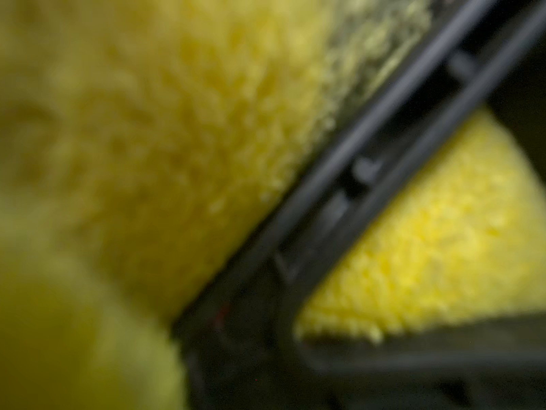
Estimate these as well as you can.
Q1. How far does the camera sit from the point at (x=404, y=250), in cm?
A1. 6.2

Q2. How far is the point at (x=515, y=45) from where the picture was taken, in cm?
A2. 5.8

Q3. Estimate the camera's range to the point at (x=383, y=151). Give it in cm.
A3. 6.3

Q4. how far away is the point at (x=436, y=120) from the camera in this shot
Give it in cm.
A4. 5.9

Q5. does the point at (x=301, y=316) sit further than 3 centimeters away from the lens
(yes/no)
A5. Yes

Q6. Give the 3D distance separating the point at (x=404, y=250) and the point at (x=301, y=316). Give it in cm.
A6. 3.3

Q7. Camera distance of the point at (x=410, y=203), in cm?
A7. 6.3

